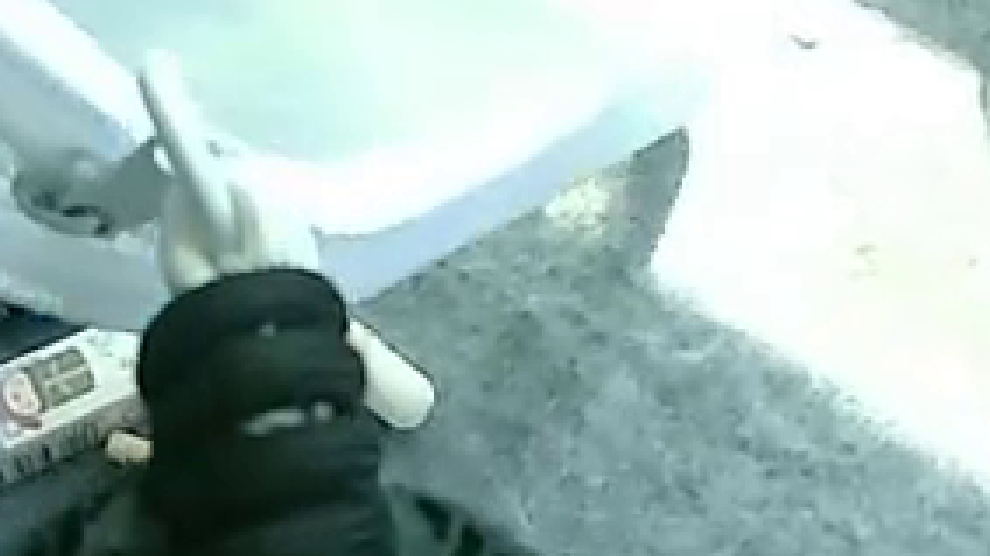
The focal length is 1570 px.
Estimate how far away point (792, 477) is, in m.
0.30
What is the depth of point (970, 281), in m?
0.32
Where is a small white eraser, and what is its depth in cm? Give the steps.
Pixel: (8, 424)
Opposite edges: (3, 363), (47, 466)
Size in the image = sqrt((47 - 3)**2 + (466 - 363)**2) = 112 px
Actual size ~ 2.0 cm
Depth = focal length * actual size / size in the image = 1570 * 2.0 / 112 = 28.0 cm
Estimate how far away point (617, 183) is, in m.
0.33
